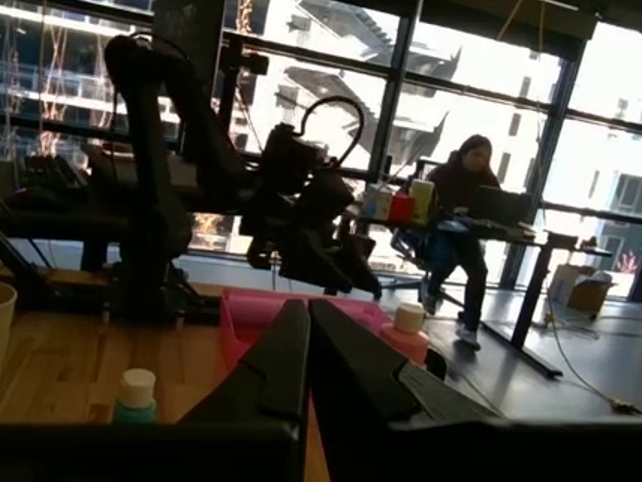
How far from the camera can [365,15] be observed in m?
3.55

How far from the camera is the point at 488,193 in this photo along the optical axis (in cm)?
281.4

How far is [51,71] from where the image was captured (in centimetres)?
304.0

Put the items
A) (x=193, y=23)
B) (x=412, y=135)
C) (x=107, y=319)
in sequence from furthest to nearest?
1. (x=412, y=135)
2. (x=193, y=23)
3. (x=107, y=319)

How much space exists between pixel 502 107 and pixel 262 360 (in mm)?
4312

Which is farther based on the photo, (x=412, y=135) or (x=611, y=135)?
(x=611, y=135)

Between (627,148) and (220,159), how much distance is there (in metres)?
4.68

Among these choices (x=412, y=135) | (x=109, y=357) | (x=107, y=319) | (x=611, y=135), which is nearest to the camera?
(x=109, y=357)

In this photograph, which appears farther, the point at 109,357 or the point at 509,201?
the point at 509,201

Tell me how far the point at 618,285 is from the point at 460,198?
8.787 feet

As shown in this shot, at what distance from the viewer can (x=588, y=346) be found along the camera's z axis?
139.32 inches

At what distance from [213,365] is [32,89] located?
322.2 centimetres

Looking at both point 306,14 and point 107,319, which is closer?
point 107,319

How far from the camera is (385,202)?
2.40 meters

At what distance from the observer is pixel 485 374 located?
9.088ft

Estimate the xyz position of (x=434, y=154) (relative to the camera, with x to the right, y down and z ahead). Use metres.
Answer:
(0.882, -0.678, 3.950)

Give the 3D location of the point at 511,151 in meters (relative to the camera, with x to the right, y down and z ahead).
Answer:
(1.524, -0.723, 4.121)

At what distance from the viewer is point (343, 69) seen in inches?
141.83

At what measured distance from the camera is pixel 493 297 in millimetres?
4066

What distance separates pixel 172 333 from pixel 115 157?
673mm

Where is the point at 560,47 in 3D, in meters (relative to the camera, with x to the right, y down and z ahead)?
(1.841, -1.505, 3.962)

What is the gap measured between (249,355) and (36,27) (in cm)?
370.2

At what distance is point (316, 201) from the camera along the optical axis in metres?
0.56
